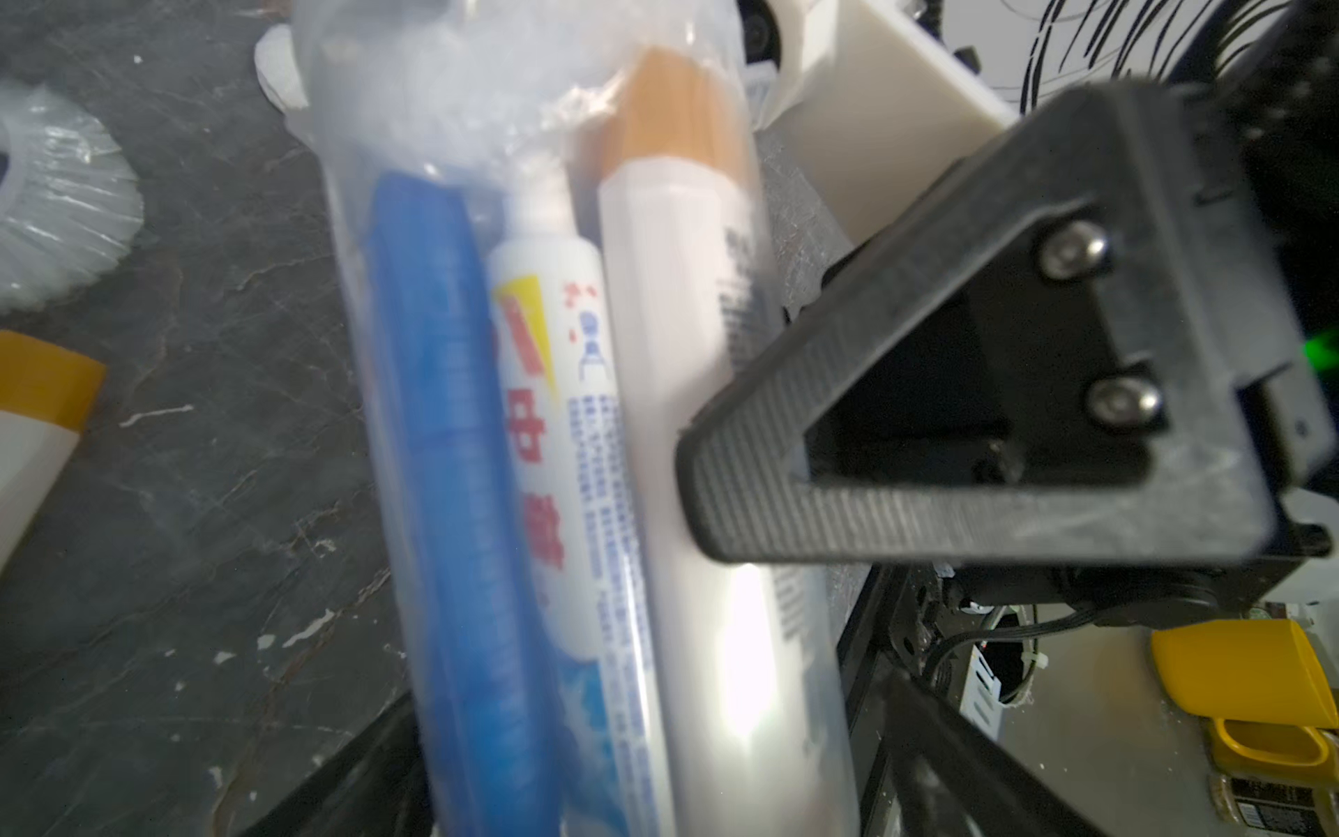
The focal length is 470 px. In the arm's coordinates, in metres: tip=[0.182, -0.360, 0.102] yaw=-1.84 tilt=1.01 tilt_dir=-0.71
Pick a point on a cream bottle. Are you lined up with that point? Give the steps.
Cream bottle: pixel (679, 349)
Going straight down, the gripper lands at: (518, 666)
Offset right in the image ≈ -0.028 m (measured parallel to the ground, though from here the point appears right of the landing spot)
Offset up in the image ≈ 0.043 m
Image right, in the arm's axes = (cos(yaw), sin(yaw)) = (cos(-1.84), sin(-1.84)) = (-0.266, -0.964)
Image up, in the arm's axes = (-sin(yaw), cos(yaw)) = (0.964, -0.266)
Move = offset right × image right + offset up × image up = -0.028 × (-0.266, -0.964) + 0.043 × (0.964, -0.266) = (0.049, 0.016) m
New position = tip + move = (0.182, -0.360) + (0.049, 0.016) = (0.231, -0.344) m
Length of the move = √(0.049² + 0.016²) = 0.052 m
Lined up (within 0.02 m)? 0.052 ≥ 0.02, so no
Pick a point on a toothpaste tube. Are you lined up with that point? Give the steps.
Toothpaste tube: pixel (559, 449)
Going straight down, the gripper lands at: (518, 666)
Offset right in the image ≈ -0.040 m (measured parallel to the ground, though from here the point appears right of the landing spot)
Offset up in the image ≈ 0.031 m
Image right, in the arm's axes = (cos(yaw), sin(yaw)) = (cos(-1.84), sin(-1.84)) = (-0.266, -0.964)
Image up, in the arm's axes = (-sin(yaw), cos(yaw)) = (0.964, -0.266)
Move = offset right × image right + offset up × image up = -0.040 × (-0.266, -0.964) + 0.031 × (0.964, -0.266) = (0.041, 0.030) m
New position = tip + move = (0.182, -0.360) + (0.041, 0.030) = (0.223, -0.330) m
Length of the move = √(0.041² + 0.030²) = 0.051 m
Lined up (within 0.02 m)? 0.051 ≥ 0.02, so no
